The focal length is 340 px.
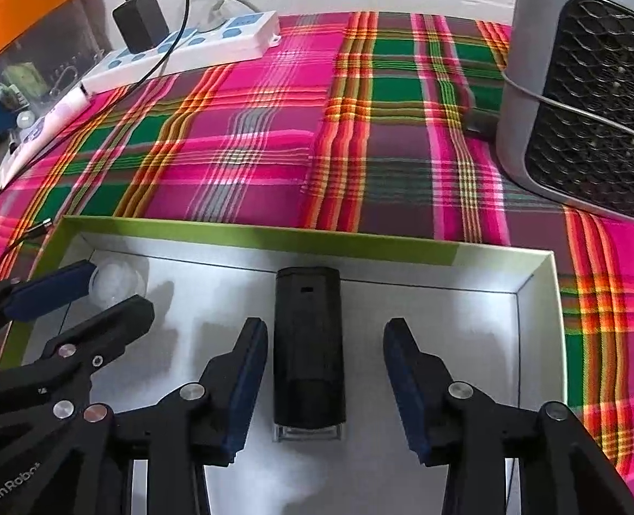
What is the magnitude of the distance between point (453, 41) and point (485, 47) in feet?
0.105

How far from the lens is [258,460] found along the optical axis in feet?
0.368

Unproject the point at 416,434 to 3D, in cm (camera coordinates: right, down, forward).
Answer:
(2.5, 4.5, 7.4)

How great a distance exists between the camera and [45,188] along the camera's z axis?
0.231 metres

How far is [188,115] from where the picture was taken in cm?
23.0

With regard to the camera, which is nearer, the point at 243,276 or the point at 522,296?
the point at 522,296

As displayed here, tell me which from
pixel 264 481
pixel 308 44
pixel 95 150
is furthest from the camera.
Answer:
pixel 308 44

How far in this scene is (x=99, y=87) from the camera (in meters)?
0.304

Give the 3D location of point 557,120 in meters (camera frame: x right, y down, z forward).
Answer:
(0.102, -0.057, 0.106)

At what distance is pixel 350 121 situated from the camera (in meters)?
0.199

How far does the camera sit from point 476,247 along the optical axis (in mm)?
106

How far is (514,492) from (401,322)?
85 mm

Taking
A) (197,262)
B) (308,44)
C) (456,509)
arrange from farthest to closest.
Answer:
(308,44), (197,262), (456,509)

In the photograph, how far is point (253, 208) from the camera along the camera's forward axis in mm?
174

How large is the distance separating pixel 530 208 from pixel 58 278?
0.240 m

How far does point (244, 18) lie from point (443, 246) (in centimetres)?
32.0

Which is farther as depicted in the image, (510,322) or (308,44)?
(308,44)

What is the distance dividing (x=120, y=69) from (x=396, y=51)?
0.295m

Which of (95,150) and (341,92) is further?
(95,150)

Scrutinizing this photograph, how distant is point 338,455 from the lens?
110 mm

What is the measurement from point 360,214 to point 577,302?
0.381ft

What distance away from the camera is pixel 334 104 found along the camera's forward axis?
8.30 inches

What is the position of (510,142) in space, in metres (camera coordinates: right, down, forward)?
(0.092, -0.054, 0.135)
